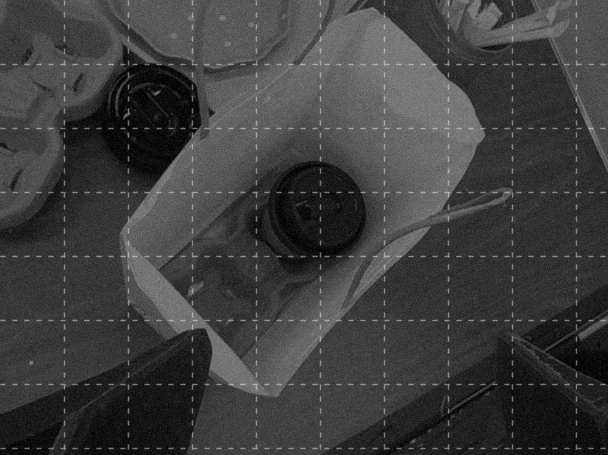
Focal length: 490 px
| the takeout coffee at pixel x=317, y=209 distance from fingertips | 11.2 inches |
